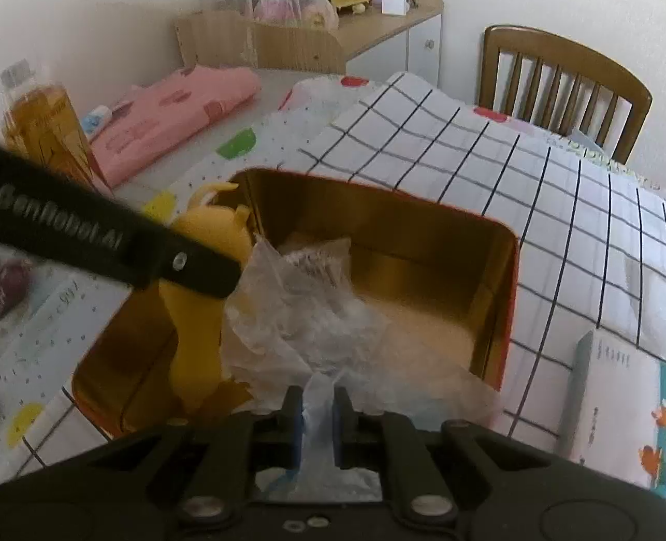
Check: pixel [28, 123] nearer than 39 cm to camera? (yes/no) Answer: Yes
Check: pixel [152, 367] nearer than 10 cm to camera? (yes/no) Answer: No
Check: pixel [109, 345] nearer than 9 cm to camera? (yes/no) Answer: No
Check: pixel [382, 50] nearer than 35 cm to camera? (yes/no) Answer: No
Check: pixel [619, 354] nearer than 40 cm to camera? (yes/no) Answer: Yes
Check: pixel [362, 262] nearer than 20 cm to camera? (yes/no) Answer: No
